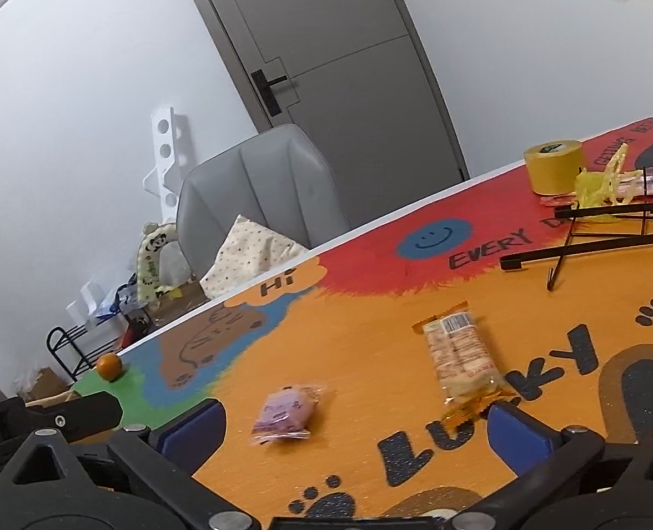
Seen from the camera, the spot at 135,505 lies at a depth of 5.4 centimeters.
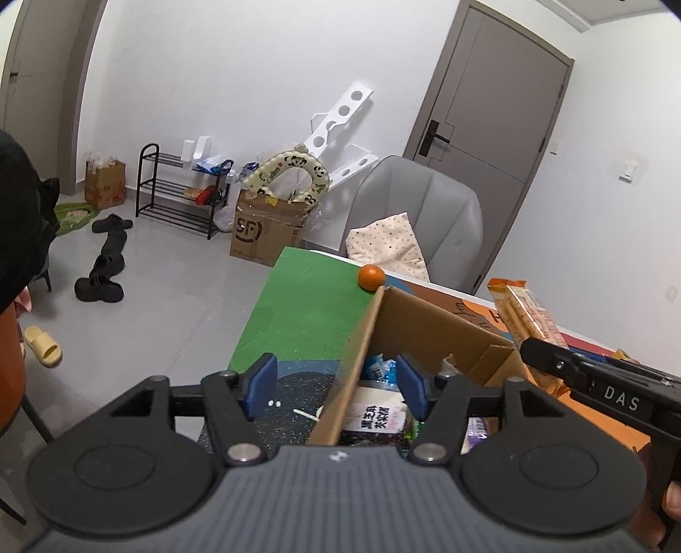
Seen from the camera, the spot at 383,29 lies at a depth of 140.7 centimeters.
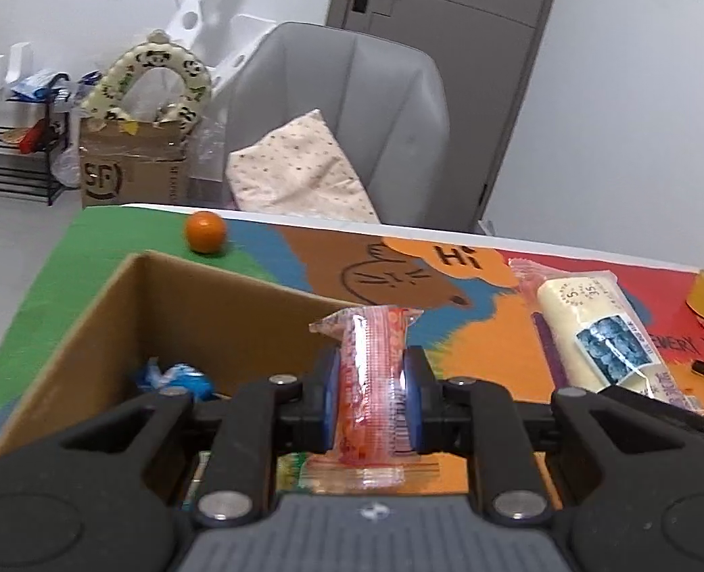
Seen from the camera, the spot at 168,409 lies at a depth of 9.1 centimeters.
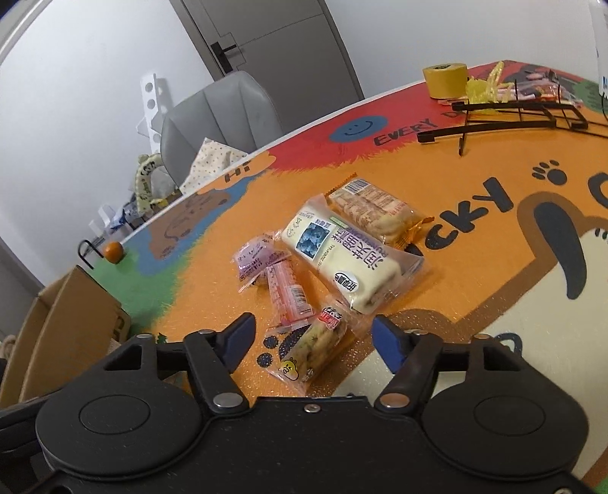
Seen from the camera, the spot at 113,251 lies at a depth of 44.6 centimeters.
